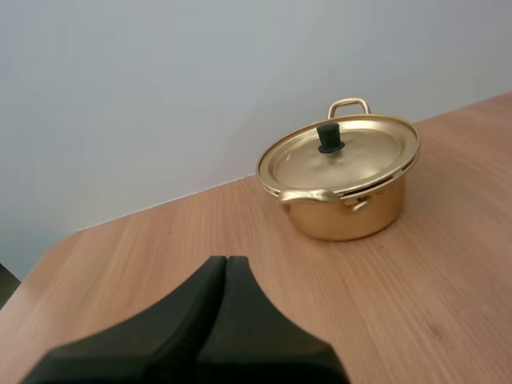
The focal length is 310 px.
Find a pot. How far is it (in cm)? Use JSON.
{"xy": [334, 174], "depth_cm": 29.1}
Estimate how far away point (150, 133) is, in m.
0.455
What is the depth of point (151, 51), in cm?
40.0
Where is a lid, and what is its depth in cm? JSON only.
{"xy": [344, 155], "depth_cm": 31.0}
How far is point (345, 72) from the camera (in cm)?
44.2
